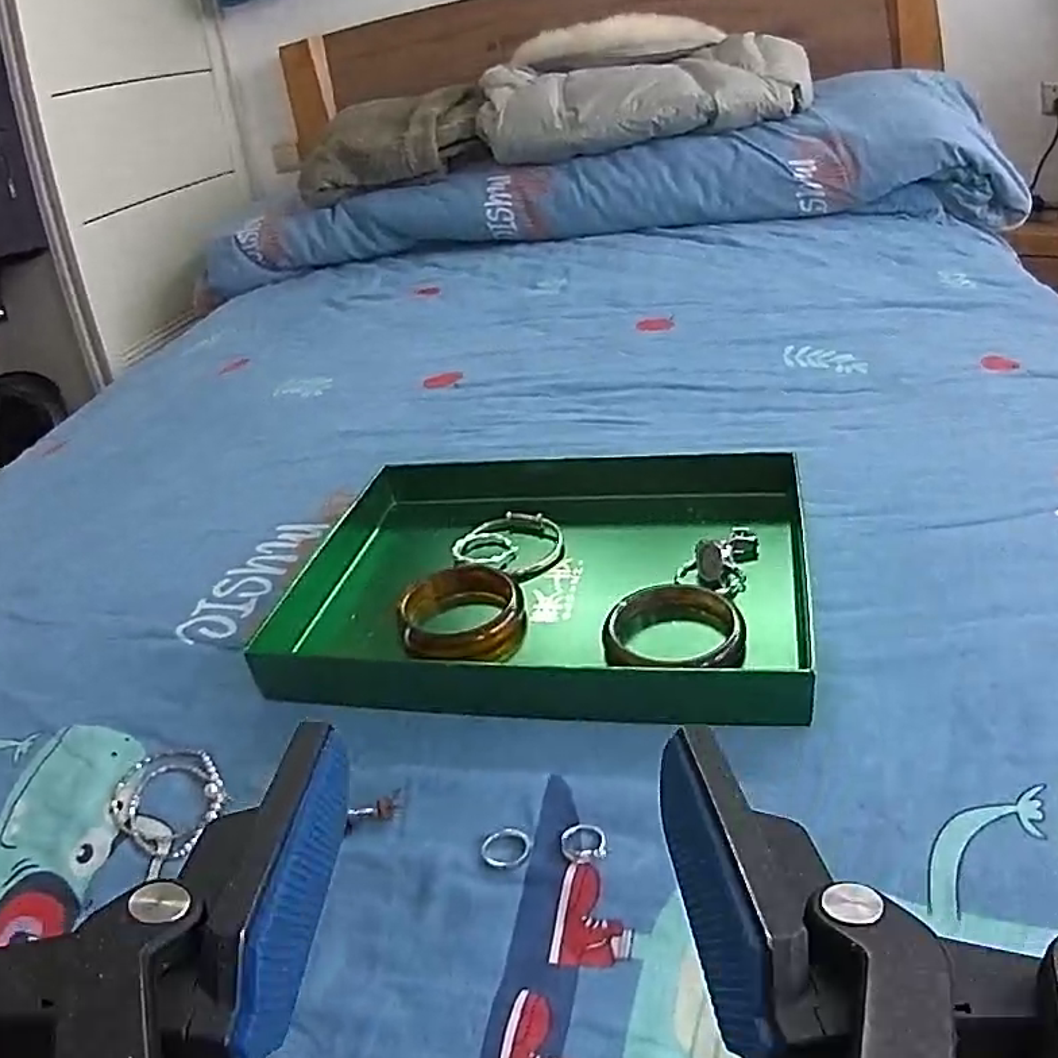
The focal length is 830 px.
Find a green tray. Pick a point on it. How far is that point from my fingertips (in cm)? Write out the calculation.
Where the fingertips would meet: pixel (511, 755), depth ≈ 12.9 cm
Green tray: pixel (630, 514), depth ≈ 56.4 cm
Ahead = object depth - fingertip depth = 56.4 - 12.9 = 43.5 cm
Right of the fingertips ≈ 8.5 cm
Down from the fingertips ≈ -4.4 cm
Distance = sqrt(ahead^2 + right^2 + down^2) = sqrt(43.5^2 + 8.5^2 + (-4.4)^2) = 44.5 cm
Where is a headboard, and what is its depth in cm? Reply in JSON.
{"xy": [856, 10], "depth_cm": 145.1}
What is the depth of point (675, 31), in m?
1.402
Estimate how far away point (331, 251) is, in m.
1.525
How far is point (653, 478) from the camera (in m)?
0.567
